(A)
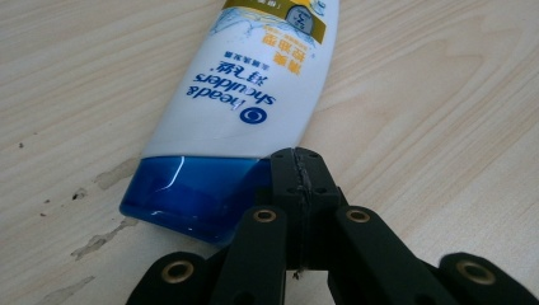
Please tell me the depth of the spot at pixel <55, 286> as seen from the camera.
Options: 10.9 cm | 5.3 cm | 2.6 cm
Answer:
10.9 cm
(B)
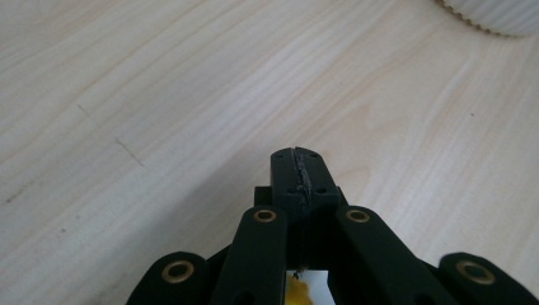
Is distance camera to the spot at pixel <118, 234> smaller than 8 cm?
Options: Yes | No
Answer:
No
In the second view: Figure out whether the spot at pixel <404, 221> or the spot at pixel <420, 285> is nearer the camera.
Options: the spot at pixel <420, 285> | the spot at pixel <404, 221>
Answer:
the spot at pixel <420, 285>
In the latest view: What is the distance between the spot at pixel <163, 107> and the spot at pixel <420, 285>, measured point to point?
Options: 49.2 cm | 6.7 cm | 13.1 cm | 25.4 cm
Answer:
13.1 cm
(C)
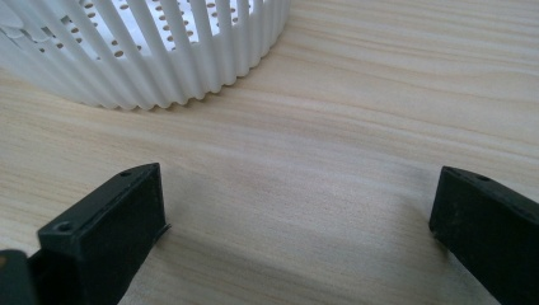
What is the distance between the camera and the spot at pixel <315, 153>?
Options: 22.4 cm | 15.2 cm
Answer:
15.2 cm
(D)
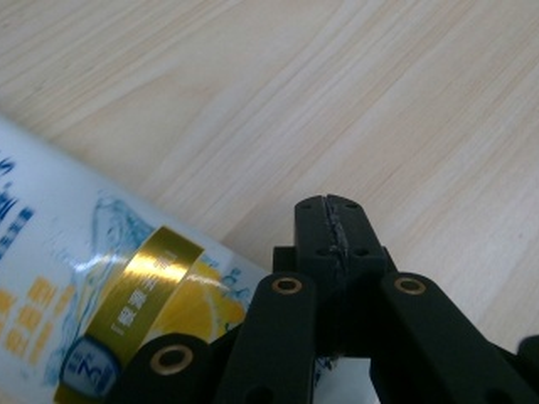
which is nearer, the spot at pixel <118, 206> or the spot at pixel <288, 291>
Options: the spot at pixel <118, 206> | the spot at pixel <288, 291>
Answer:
the spot at pixel <288, 291>
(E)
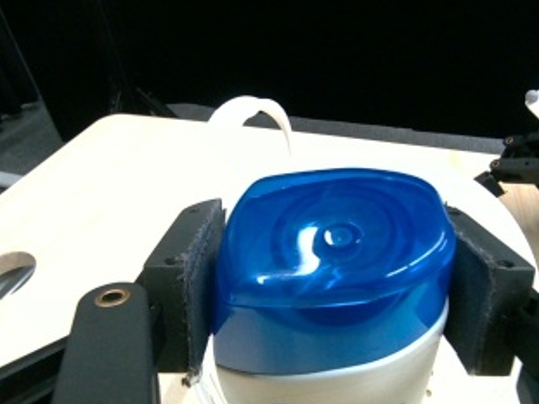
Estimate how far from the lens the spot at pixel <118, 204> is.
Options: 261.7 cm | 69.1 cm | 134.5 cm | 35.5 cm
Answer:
35.5 cm
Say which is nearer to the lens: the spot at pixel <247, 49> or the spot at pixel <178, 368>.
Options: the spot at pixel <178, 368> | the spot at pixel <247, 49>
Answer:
the spot at pixel <178, 368>
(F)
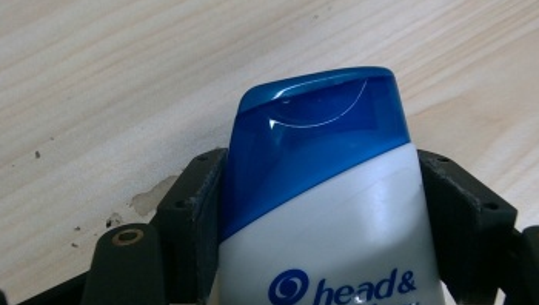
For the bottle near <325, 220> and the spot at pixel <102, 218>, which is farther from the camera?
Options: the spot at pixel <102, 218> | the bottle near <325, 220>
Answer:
the spot at pixel <102, 218>
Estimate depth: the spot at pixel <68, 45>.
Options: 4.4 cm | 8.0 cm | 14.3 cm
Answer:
14.3 cm
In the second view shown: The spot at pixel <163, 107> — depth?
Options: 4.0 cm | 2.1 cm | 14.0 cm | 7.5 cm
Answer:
14.0 cm
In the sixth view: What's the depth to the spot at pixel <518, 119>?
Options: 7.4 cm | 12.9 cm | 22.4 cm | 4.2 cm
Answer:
12.9 cm
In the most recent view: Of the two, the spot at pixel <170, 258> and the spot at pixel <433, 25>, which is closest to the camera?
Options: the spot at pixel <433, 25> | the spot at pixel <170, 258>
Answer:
the spot at pixel <170, 258>
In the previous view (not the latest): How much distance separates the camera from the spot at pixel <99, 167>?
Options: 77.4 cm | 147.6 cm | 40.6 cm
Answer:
40.6 cm
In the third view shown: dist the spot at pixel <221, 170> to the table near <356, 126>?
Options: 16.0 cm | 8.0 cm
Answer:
8.0 cm
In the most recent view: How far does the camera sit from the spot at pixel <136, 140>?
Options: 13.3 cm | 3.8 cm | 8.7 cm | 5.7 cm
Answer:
13.3 cm
